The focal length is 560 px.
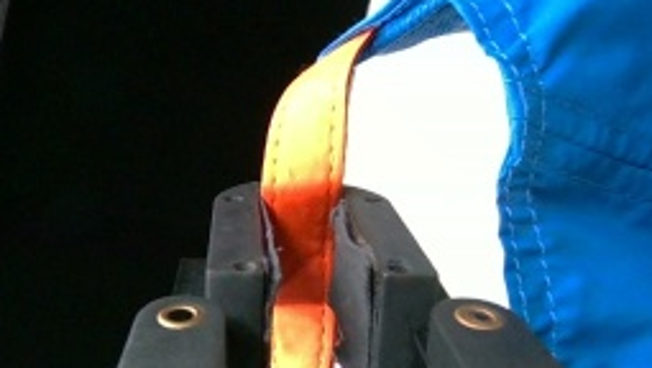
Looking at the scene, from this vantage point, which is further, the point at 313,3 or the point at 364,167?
the point at 313,3

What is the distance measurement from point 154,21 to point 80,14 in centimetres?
16.1

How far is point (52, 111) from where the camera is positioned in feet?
3.65

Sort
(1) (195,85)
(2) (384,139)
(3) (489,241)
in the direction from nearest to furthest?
1. (3) (489,241)
2. (2) (384,139)
3. (1) (195,85)

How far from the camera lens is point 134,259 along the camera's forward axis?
1.26 meters

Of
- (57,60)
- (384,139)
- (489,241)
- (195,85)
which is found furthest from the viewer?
(195,85)

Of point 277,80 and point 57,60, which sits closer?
point 57,60

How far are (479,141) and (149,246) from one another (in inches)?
37.80

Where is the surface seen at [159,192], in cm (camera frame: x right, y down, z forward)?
(-39.4, 2.1, 127.4)

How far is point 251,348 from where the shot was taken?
80 mm

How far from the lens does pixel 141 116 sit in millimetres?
1222

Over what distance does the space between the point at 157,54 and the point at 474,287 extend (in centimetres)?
95.7

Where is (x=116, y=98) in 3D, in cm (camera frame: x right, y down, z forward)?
(-46.5, -19.0, 118.3)

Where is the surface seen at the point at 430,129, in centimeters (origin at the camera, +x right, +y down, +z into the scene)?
(10.1, -5.4, 57.5)

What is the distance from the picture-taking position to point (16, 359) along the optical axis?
3.751ft

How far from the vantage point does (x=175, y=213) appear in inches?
51.36

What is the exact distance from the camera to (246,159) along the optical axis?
1386mm

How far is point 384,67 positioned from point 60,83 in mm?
782

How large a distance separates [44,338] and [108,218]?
1.008ft

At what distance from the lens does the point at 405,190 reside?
0.59m

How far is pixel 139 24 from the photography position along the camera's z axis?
118.7 centimetres

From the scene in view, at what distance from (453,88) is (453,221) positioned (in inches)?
5.08

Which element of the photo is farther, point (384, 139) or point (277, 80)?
point (277, 80)
